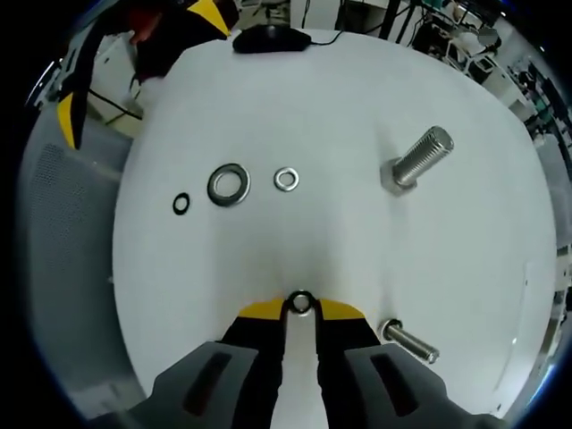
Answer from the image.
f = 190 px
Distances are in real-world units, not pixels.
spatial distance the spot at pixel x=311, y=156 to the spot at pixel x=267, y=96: 8.7 centimetres
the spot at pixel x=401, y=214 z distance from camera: 13.5 centimetres
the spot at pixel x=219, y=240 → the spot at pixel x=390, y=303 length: 13.7 centimetres
